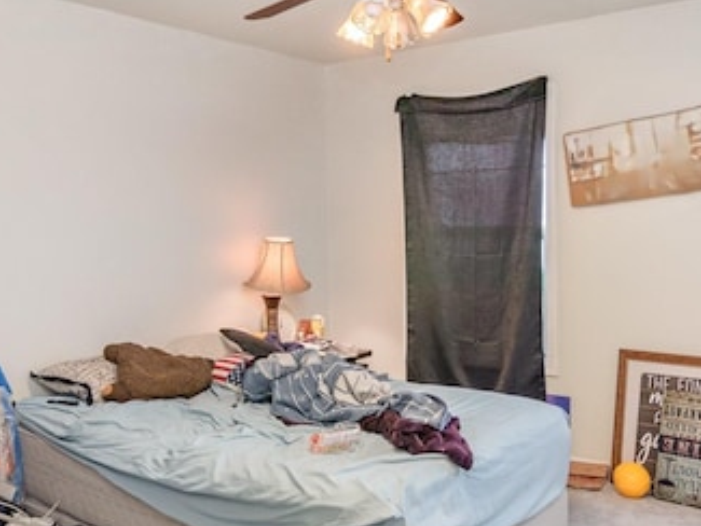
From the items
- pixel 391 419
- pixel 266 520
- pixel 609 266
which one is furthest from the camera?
pixel 609 266

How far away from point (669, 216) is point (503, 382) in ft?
4.21

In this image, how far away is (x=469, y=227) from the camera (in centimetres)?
457

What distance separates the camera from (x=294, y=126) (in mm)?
4978

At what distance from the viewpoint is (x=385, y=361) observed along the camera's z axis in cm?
501

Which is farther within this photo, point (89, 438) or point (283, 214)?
point (283, 214)

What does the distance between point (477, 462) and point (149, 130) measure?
2.53 m

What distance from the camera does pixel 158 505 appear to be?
8.52 ft

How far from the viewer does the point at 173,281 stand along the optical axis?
13.7 ft

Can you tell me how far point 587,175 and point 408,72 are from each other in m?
1.36

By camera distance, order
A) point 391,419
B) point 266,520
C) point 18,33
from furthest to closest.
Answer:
point 18,33 > point 391,419 > point 266,520

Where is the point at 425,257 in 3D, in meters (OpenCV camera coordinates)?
(0.47, -0.03, 4.71)

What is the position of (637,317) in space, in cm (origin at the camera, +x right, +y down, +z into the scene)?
(155, 30, 410)

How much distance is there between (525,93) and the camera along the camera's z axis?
14.2ft

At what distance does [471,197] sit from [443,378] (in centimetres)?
112

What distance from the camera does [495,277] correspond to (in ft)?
14.7

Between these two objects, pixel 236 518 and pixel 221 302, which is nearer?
pixel 236 518

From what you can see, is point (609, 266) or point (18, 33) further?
point (609, 266)

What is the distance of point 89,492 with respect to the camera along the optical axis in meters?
2.91

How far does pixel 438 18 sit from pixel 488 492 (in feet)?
5.14

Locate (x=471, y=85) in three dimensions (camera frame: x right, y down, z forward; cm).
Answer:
(73, -107, 460)

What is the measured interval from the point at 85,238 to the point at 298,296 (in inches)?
65.4

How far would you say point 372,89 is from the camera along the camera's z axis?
5.00 m
